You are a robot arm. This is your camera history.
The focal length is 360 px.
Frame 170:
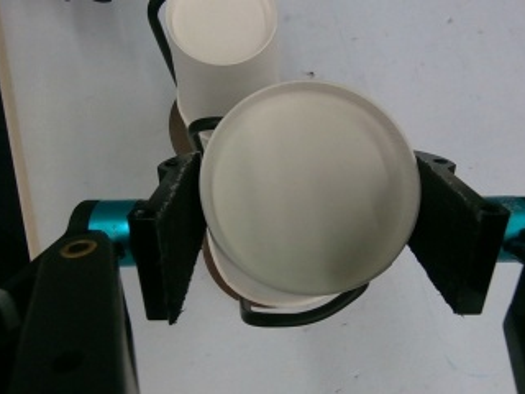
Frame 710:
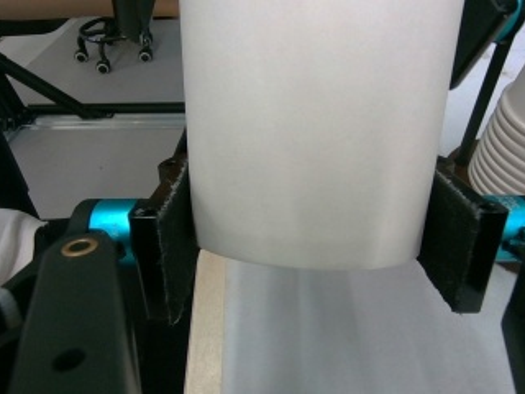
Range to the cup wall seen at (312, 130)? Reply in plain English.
I'd estimate 7.1 cm.

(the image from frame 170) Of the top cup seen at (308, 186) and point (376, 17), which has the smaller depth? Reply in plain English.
The top cup seen at (308, 186) is closest.

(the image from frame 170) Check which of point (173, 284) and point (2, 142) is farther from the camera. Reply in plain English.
It's point (2, 142).

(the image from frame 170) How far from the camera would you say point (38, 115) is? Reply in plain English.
I'd estimate 31.1 cm.

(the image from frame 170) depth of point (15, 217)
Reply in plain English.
40.4 cm or so.

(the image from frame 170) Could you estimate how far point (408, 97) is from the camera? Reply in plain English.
Roughly 32.9 cm from the viewpoint.

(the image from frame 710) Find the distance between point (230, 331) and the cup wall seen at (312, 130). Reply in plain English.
Close to 11.8 cm.

